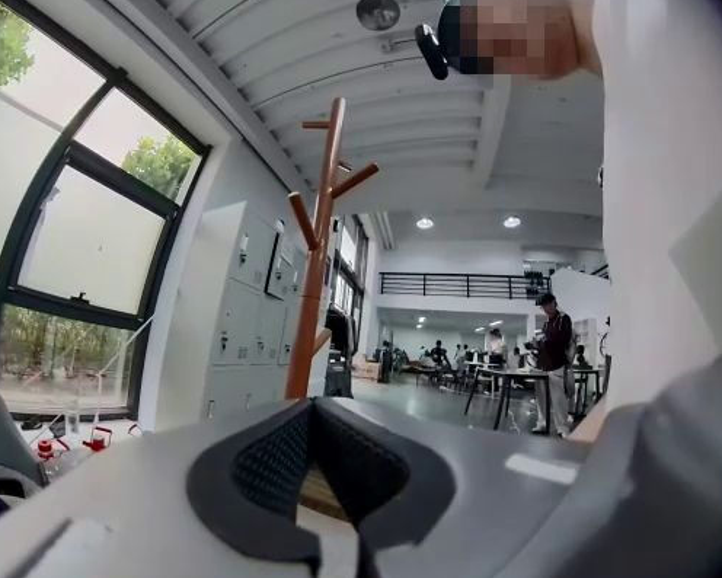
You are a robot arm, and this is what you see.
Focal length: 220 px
pixel of the rack - 316,259
